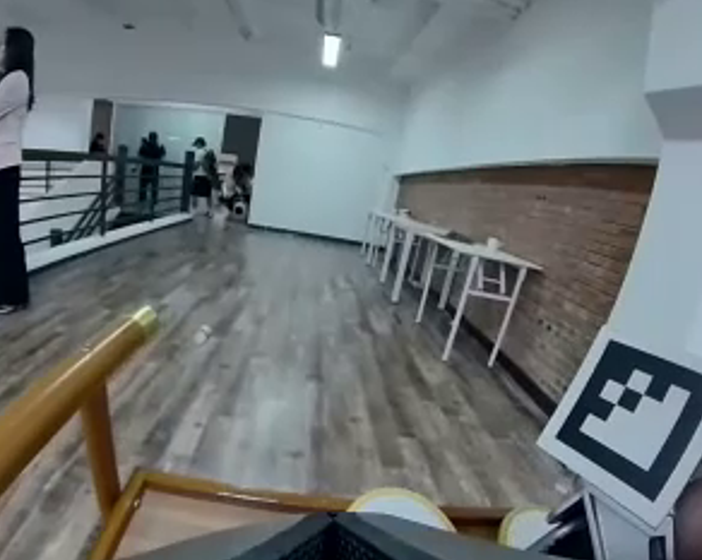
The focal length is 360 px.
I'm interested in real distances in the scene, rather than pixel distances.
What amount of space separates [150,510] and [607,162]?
2.227m

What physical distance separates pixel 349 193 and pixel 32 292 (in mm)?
4478

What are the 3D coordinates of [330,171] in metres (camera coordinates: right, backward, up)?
(-0.300, -5.573, 1.664)

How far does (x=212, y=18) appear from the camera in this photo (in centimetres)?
462.1

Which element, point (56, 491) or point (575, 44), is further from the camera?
point (575, 44)

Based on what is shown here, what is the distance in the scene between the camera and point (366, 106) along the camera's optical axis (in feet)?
17.916

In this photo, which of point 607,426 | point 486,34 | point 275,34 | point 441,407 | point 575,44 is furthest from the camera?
point 275,34

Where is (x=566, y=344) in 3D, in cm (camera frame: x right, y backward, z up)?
(122.1, -189.5, -33.5)

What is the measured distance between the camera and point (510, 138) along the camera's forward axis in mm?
2650

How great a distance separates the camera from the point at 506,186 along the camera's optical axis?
2.878m

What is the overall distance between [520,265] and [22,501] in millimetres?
2671

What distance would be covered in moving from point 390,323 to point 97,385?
8.989ft

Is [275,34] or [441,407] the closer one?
[441,407]

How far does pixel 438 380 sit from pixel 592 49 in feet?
7.073

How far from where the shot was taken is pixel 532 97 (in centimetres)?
241.3

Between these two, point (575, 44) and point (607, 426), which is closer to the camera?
point (607, 426)

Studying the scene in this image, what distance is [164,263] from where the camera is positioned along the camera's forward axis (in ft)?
10.864

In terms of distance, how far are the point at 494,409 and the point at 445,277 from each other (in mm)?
1995

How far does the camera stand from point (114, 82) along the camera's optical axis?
4.474 metres

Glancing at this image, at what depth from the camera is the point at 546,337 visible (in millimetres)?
2066

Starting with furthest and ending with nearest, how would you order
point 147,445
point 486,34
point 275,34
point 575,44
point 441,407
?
point 275,34 > point 486,34 > point 575,44 > point 441,407 > point 147,445

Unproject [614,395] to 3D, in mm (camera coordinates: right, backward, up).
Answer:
(111, -130, -44)

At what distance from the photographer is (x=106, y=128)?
183.77 inches
